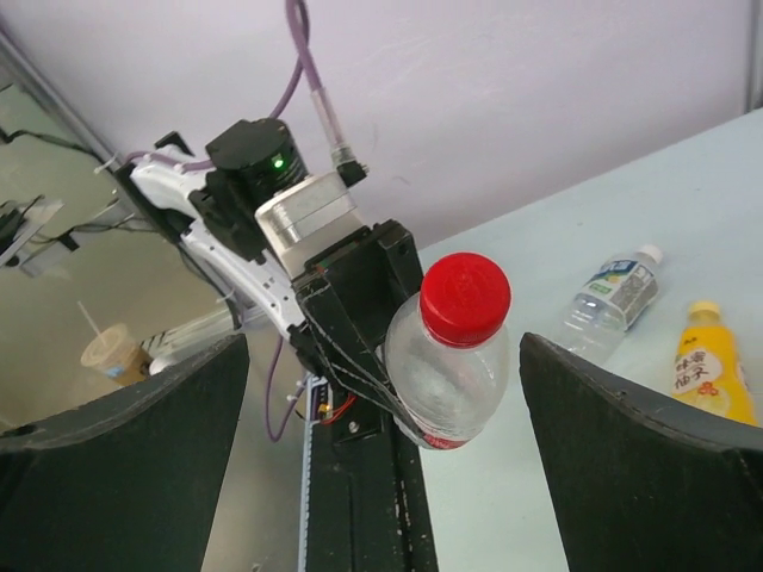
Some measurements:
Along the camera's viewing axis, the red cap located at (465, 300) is 6.2 inches out.
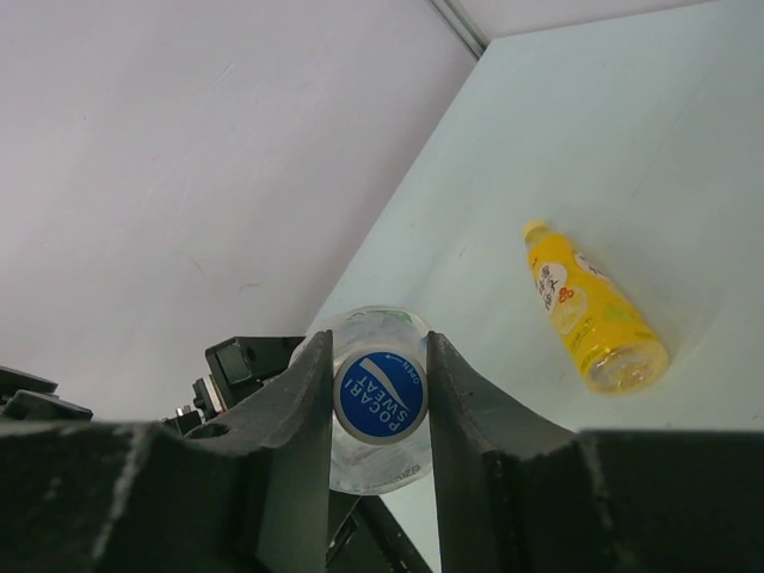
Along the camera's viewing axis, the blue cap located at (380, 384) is 5.7 inches out.
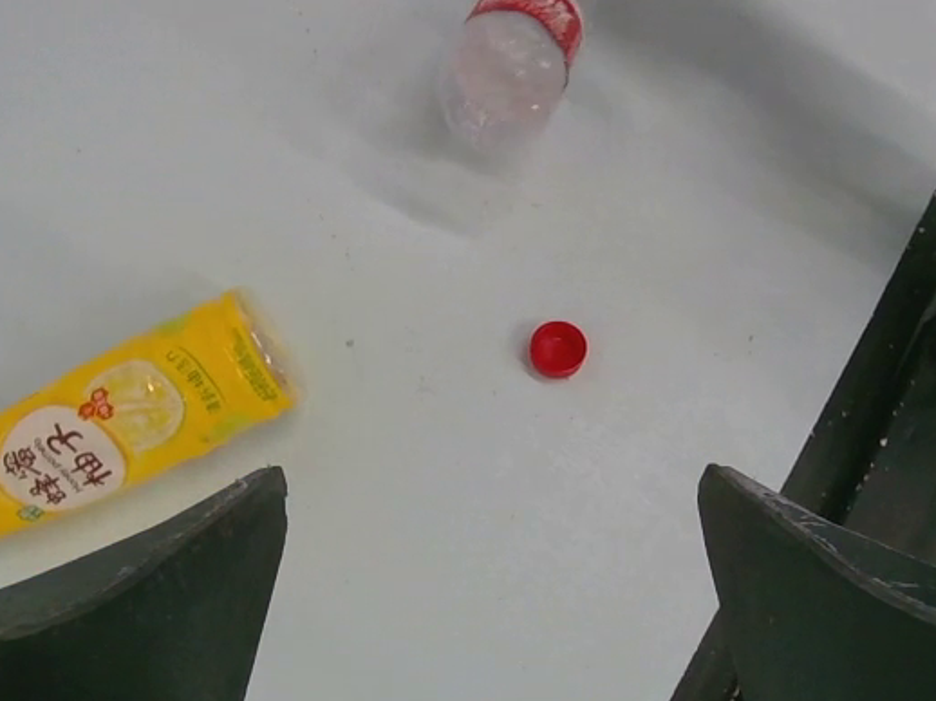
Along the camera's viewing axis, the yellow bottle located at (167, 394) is 12.8 inches out.
